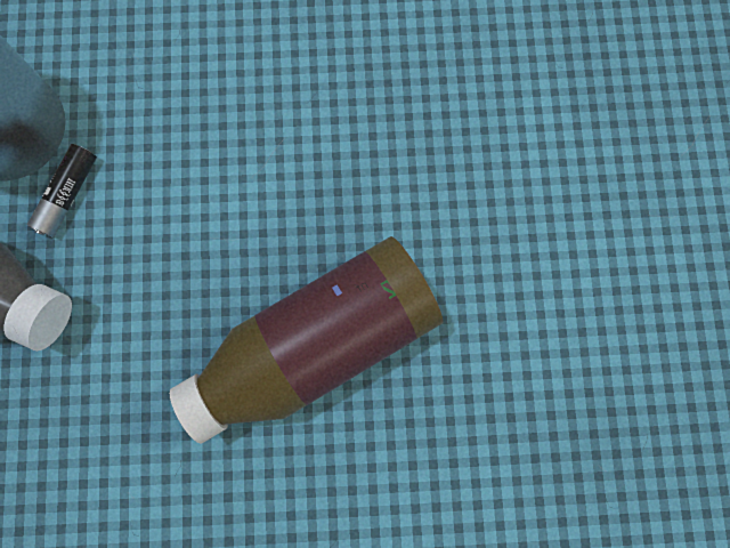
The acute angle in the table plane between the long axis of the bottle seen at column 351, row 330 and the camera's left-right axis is 31°.
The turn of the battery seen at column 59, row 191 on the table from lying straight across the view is 66°.
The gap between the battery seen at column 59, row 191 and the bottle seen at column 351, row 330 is 11.0 centimeters.
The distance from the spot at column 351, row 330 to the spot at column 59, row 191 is 17.7 centimeters.
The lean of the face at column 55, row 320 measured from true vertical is 0°.
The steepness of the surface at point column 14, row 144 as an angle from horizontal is 87°.
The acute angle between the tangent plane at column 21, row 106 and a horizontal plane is 88°.
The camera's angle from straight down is 10°.
